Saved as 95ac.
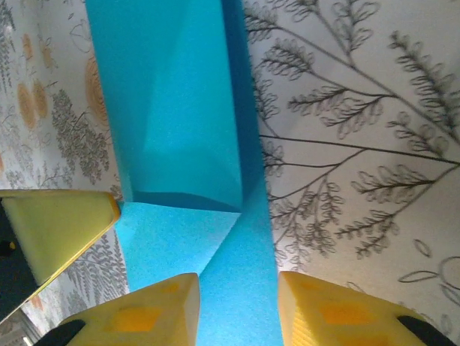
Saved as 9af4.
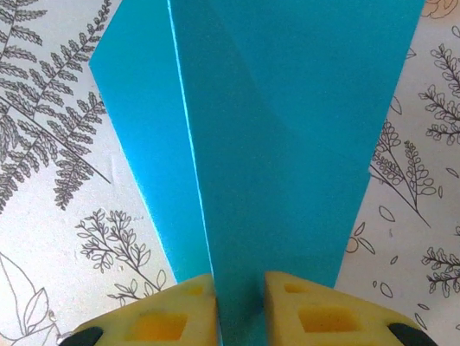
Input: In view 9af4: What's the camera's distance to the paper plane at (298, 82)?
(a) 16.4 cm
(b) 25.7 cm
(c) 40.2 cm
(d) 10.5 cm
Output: (d) 10.5 cm
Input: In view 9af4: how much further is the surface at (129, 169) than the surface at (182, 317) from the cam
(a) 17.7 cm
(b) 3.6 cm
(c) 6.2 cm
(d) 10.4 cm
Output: (b) 3.6 cm
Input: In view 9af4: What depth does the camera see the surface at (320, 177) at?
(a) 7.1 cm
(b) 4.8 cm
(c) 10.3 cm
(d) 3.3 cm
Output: (c) 10.3 cm
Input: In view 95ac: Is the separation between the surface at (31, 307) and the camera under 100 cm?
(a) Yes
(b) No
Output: (a) Yes
